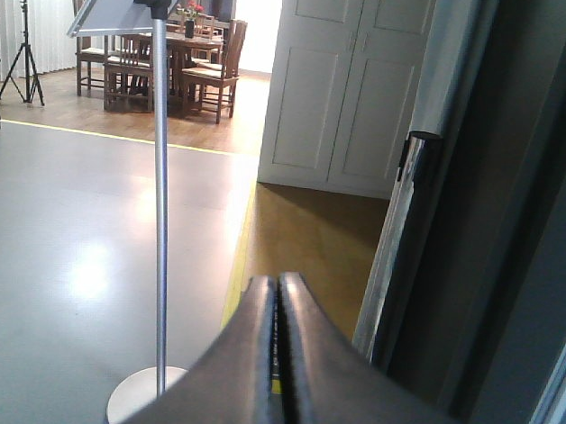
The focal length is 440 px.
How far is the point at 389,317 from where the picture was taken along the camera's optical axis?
1024 mm

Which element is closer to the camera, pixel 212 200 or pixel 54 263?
pixel 54 263

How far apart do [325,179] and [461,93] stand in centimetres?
221.9

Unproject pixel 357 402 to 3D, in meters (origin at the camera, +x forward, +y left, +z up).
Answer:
(0.064, -0.010, -0.027)

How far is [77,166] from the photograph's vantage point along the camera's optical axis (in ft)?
9.51

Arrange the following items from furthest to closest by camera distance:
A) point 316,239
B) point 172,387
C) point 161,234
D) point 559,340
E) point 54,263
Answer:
point 316,239, point 54,263, point 161,234, point 559,340, point 172,387

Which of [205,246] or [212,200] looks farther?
[212,200]

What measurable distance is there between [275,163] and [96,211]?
1.25 meters

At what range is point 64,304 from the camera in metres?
1.59

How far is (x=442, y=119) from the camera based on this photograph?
990mm

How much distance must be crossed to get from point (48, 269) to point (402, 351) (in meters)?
1.42

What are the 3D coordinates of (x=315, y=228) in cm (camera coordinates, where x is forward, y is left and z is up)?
(257.9, -18.9, -9.4)

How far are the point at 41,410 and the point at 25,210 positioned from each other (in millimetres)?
1362

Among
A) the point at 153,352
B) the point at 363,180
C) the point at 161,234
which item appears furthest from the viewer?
the point at 363,180

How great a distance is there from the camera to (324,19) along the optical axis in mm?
2736

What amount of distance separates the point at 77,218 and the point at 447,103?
6.196 feet

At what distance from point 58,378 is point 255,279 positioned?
4.634ft

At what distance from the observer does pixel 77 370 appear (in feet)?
4.35

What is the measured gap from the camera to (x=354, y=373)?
73mm

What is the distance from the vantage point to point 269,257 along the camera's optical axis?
7.097ft

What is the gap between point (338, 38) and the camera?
278.7cm

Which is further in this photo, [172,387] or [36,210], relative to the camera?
[36,210]

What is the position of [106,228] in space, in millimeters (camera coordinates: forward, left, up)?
(2167, 862, -79)
